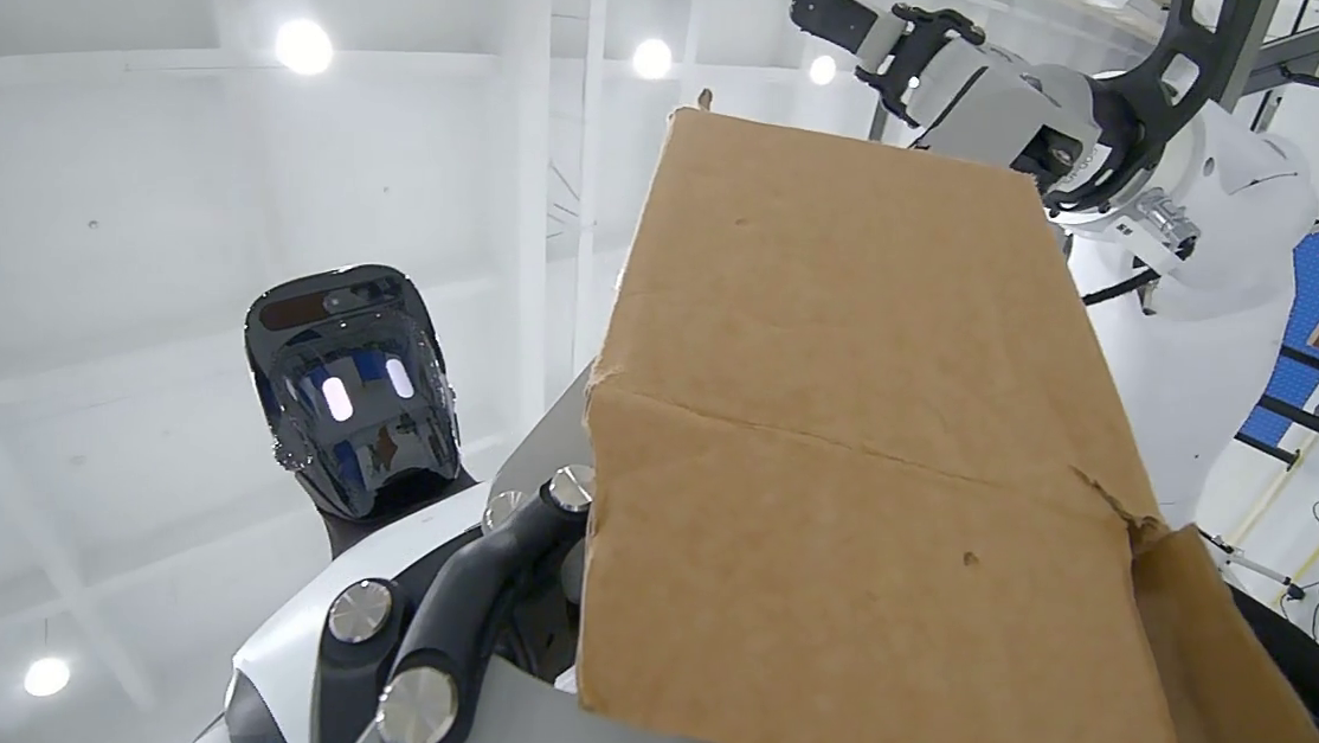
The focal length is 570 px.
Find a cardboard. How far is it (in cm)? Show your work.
Location: (873, 490)
Edges: (587, 409), (1153, 519)
Apparent size = √((1153 - 587)² + (519 - 409)²) = 577 px
Physical size ≈ 7.2 cm
Distance = focal length · physical size / apparent size = 570 · 7.2 / 577 = 7.1 cm
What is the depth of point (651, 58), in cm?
404.0
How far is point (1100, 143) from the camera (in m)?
0.229
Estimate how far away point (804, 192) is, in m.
0.100
